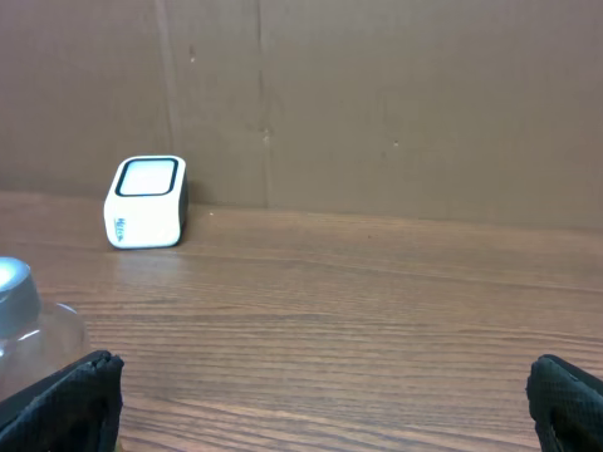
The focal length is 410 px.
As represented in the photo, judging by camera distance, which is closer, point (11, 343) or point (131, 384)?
point (11, 343)

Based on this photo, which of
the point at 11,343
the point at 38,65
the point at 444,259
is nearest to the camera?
the point at 11,343

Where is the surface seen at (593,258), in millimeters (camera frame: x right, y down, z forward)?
(379, 42, 497)

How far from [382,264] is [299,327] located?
152 mm

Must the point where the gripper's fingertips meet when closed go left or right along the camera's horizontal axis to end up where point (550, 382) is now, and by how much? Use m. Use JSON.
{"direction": "right", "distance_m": 0.046}

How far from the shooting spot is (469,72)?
0.513m

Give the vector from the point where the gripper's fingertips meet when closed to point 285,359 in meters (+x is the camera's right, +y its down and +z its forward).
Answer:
(-0.020, 0.080, 0.258)

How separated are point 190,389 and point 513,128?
50.0cm

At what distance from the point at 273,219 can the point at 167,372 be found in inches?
12.24

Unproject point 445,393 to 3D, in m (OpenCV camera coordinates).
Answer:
(0.114, 0.133, 0.313)

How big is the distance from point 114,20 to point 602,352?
27.79 inches

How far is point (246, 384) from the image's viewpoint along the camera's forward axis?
1.081 ft

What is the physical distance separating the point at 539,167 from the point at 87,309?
1.918ft

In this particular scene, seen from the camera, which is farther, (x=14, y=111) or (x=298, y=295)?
(x=14, y=111)

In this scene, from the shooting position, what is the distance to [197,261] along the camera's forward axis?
0.508 m

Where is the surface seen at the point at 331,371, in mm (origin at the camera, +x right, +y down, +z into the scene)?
(25, 121, 340)

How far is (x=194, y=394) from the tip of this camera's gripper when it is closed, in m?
0.263

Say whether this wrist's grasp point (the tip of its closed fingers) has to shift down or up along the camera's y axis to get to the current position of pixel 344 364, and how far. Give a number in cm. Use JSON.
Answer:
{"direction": "down", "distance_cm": 8.4}

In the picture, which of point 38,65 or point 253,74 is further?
point 38,65

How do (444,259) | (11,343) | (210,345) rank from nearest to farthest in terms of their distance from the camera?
(11,343), (210,345), (444,259)

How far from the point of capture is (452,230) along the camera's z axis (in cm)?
57.4

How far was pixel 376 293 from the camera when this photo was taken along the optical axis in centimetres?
43.8

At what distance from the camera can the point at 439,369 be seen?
0.335 m

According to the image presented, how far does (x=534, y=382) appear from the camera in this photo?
0.090m

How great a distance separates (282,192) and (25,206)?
1.326ft

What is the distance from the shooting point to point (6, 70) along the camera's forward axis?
65.5 centimetres

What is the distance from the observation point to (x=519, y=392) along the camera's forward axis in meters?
0.310
